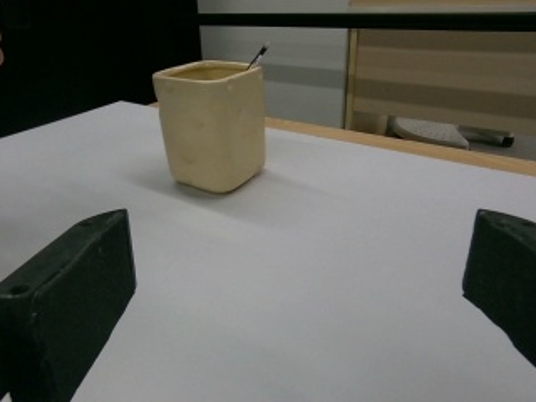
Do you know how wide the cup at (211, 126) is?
9.9 centimetres or so.

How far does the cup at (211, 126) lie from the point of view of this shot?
Somewhere near 31.2 centimetres.

